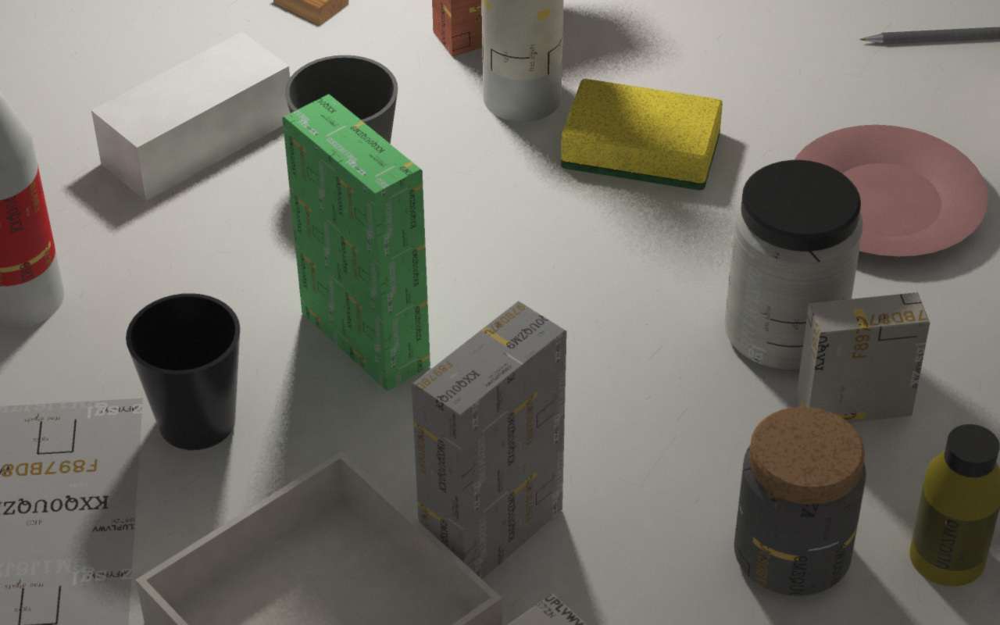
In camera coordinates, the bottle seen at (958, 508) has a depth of 123 cm.
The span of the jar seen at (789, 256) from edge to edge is 8 cm.
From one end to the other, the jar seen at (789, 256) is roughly 14 cm.
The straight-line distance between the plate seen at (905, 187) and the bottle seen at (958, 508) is 37 cm.
